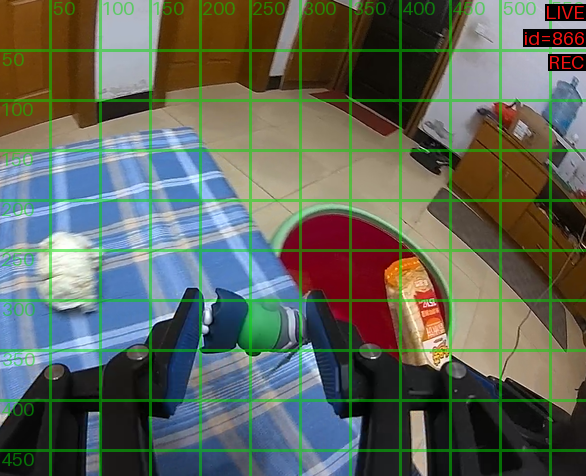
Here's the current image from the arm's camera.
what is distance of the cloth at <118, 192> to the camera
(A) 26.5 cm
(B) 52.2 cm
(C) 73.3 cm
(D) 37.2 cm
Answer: A
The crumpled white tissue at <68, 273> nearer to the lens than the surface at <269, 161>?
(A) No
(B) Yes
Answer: B
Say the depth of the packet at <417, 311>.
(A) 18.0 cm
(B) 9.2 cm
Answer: A
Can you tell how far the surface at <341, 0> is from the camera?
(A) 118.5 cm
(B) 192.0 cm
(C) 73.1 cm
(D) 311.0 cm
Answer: B
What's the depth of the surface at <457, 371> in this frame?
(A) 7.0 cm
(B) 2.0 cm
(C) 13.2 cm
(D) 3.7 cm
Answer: A
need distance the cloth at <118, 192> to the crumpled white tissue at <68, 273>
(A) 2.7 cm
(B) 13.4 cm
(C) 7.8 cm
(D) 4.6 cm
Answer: B
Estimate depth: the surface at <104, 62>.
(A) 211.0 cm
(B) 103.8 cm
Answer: B
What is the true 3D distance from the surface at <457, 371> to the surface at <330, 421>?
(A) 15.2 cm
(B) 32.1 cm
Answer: A
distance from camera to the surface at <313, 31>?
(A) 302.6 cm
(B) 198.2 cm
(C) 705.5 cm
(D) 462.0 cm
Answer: B
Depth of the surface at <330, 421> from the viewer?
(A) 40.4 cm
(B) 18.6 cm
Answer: B
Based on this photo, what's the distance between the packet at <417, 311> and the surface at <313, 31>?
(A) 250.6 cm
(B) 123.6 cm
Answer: A
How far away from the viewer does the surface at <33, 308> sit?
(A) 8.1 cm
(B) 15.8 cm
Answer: B
